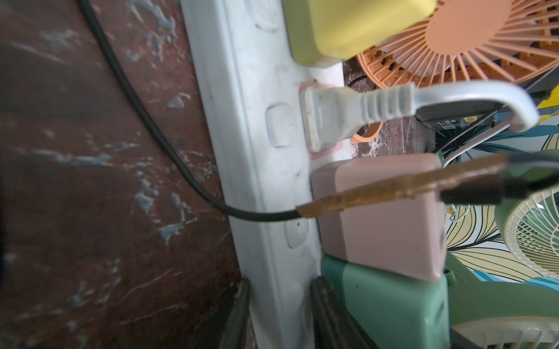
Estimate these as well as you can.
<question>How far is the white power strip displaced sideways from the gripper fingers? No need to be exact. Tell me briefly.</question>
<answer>Probably 1 centimetre left.</answer>
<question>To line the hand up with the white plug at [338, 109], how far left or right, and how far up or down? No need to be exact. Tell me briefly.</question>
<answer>About 2 centimetres right and 7 centimetres up.</answer>
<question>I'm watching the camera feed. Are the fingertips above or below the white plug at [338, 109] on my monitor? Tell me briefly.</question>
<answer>In the frame, the fingertips are below the white plug at [338, 109].</answer>
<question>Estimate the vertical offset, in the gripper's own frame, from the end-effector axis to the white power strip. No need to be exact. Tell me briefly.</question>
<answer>Estimate: 8 centimetres up.</answer>
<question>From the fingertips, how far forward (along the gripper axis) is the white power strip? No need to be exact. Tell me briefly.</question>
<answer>That'd be 2 centimetres.</answer>
